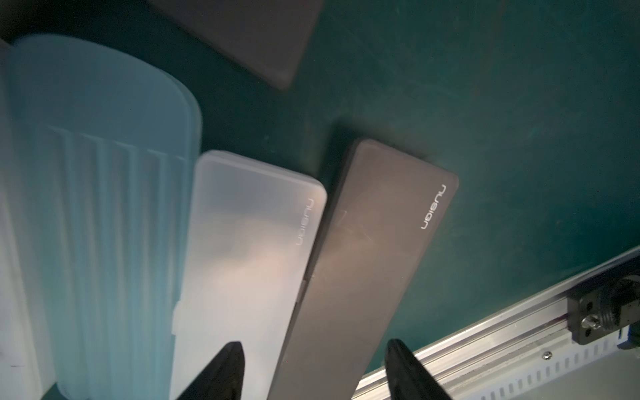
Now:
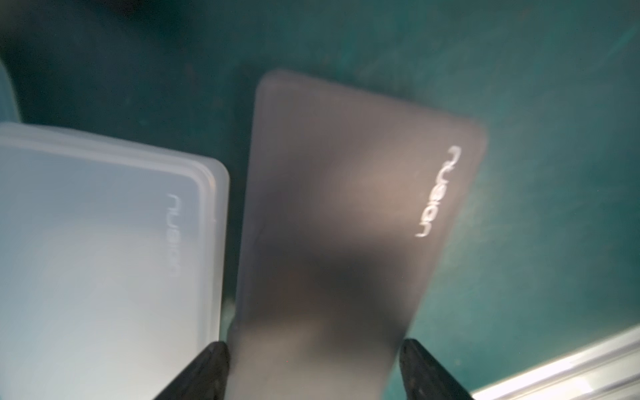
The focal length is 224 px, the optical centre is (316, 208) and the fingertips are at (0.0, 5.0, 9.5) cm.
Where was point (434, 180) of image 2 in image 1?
[432, 200]
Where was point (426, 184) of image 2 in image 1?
[428, 201]
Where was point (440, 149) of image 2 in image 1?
[436, 185]
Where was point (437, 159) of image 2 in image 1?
[435, 190]
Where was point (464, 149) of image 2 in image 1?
[448, 186]
